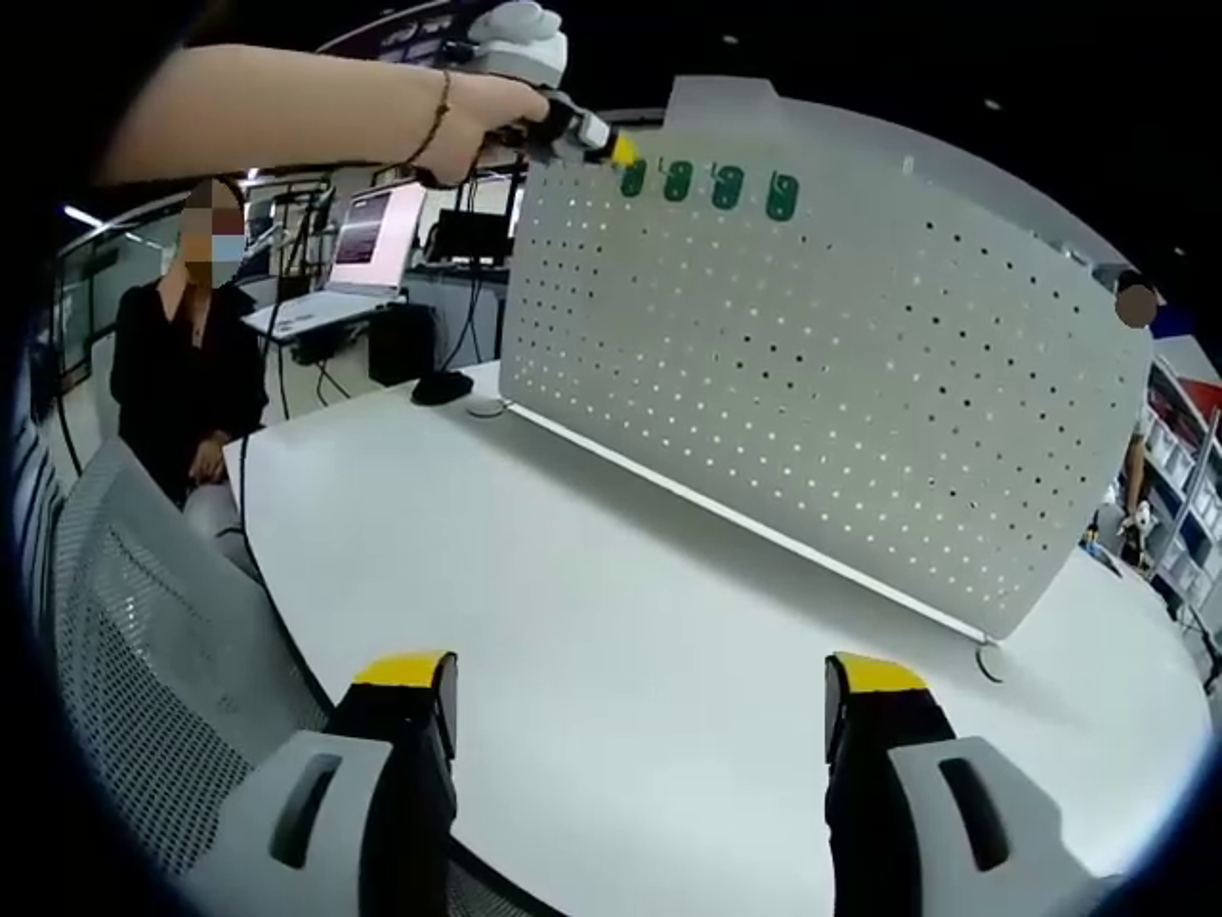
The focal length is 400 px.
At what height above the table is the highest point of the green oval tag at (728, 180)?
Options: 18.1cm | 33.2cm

33.2cm

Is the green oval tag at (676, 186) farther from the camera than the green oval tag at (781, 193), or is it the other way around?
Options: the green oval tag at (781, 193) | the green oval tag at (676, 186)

the green oval tag at (676, 186)

